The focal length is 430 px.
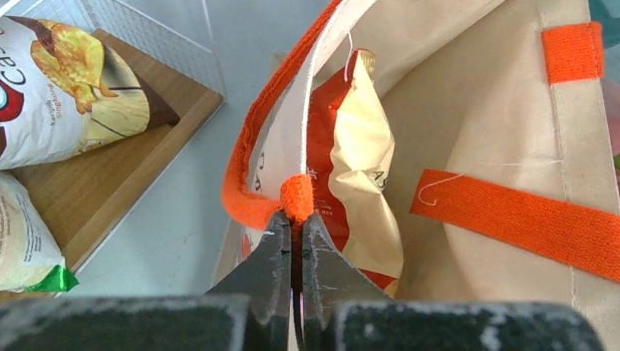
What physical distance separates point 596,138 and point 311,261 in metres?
0.23

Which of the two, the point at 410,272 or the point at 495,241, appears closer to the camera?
the point at 495,241

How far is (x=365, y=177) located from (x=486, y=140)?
8.9 centimetres

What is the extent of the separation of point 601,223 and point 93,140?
409 millimetres

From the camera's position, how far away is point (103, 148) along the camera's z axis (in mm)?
444

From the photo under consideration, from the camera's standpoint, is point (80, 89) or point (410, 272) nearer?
point (410, 272)

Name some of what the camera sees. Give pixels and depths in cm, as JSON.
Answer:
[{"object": "tote", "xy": [479, 120], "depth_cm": 31.3}, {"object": "packet", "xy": [363, 180], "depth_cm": 30.2}]

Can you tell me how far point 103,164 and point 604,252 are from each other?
0.43 meters

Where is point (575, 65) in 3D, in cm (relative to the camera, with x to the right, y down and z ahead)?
(16.9, -7.0, 27.4)

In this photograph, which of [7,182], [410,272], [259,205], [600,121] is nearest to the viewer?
[259,205]

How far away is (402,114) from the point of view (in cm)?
38.8

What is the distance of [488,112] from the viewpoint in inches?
12.15

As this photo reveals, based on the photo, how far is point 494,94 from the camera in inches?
12.11

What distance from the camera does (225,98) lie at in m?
0.49

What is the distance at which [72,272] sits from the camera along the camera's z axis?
15.55 inches

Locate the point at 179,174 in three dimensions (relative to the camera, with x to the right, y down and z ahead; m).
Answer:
(-0.137, -0.001, 0.451)

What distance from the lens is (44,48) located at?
370mm

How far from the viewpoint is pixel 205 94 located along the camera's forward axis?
48.3cm
